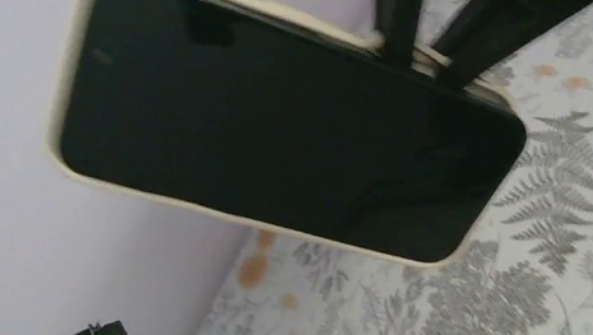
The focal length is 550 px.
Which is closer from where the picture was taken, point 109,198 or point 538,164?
point 538,164

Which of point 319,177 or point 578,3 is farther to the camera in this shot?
point 319,177

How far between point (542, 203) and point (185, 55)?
373mm

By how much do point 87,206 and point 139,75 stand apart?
377 mm

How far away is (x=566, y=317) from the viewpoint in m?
0.39

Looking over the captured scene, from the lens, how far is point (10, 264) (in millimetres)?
481

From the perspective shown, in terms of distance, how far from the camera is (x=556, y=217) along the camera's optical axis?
1.413ft

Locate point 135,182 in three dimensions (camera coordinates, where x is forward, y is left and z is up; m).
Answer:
(0.185, 0.050, -0.005)

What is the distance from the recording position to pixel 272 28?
165 mm

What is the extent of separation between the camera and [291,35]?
0.17m

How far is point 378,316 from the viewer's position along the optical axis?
48.6 cm

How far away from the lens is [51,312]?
1.674 feet

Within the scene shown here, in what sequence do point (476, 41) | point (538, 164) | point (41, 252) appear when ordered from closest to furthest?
1. point (476, 41)
2. point (538, 164)
3. point (41, 252)

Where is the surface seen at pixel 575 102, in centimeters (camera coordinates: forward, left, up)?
(47.4, -25.6, 6.0)

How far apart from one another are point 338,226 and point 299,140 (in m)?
0.04

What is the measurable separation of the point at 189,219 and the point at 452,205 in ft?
1.40

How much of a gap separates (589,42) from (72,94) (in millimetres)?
487

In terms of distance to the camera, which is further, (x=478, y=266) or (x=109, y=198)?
(x=109, y=198)

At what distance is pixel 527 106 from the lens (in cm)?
50.3

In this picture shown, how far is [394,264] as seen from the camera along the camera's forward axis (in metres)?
0.50

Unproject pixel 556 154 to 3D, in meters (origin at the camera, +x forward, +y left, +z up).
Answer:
(0.459, -0.229, 0.011)

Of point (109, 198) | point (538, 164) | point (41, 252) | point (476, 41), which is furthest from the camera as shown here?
point (109, 198)

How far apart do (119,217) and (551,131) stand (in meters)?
0.41
